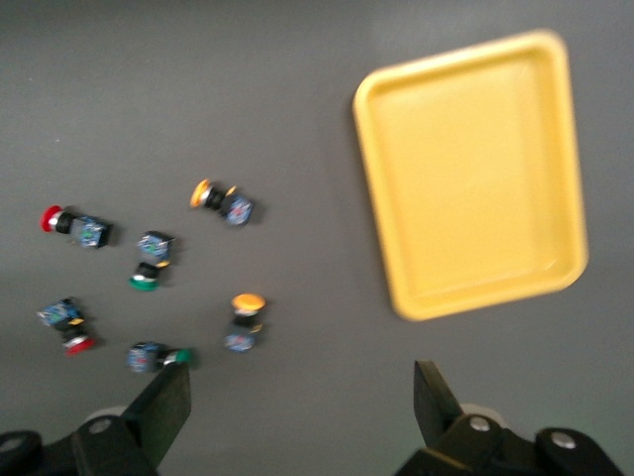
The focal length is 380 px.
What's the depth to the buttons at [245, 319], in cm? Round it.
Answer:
That's 54 cm.
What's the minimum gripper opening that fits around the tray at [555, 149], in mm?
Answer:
271 mm, roughly.
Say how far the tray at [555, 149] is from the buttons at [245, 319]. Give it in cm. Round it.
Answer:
I'd say 48 cm.
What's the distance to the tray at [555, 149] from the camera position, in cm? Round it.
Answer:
50 cm from the camera.
